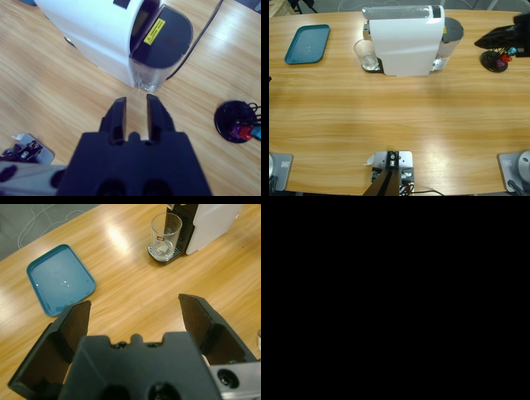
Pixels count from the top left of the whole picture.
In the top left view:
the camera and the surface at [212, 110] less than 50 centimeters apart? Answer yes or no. Yes.
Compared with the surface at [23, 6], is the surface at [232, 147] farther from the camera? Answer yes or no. No.
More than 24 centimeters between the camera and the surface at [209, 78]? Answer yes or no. Yes.
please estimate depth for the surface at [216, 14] 36.6 centimeters.
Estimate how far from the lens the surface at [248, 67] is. 33.7 centimeters.
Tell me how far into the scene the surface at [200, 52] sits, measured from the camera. 35.2 centimeters.
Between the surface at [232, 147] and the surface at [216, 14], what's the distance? 39.4 centimeters.
